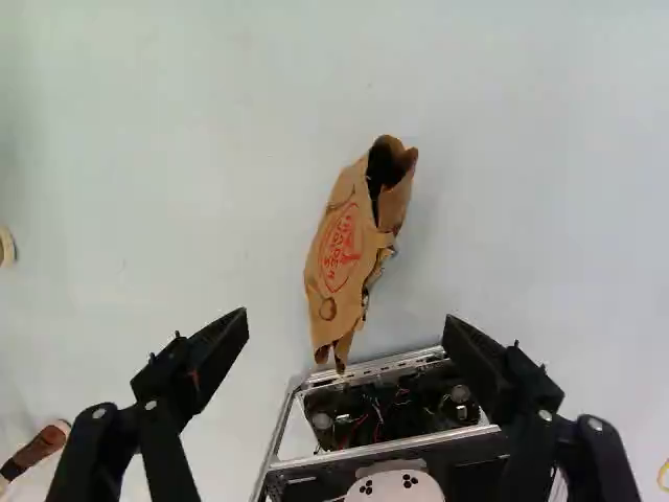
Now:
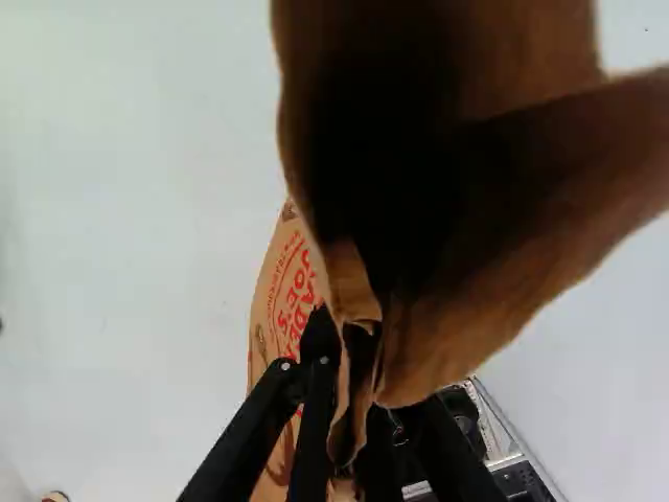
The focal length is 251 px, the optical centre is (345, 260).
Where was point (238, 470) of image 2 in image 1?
on the gripper
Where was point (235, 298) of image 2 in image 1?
[259, 250]
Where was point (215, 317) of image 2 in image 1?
[238, 266]
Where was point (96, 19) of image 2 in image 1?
out of view
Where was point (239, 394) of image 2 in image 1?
[253, 342]
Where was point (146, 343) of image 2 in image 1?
[167, 284]
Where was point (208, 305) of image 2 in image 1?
[232, 254]
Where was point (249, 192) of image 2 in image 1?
[285, 144]
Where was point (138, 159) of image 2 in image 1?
[174, 93]
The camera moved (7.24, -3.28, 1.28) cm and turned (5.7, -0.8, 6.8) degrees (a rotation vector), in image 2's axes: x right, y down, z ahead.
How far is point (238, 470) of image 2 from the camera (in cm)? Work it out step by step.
Same point in image 1: it moves with the camera, so can't triangulate
Depth ≈ 8.4 cm
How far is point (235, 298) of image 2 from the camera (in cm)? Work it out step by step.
Same point in image 1: (259, 250)
Lens distortion: small
Without the rotation = (259, 250) rotated by (-5.7, 0.8, -6.8) degrees = (264, 285)
Shift in x = 264 - 235 = 29 px
Pixels from centre = 264 - 345 = -81 px
Depth = (focal length * move right - pixels from centre * move ahead) / shift = (251 * 7.24 - (-81) * 1.28) / 29 = (1817.24 - (-103.68)) / 29 = 1920.92 / 29 = 66.2 cm
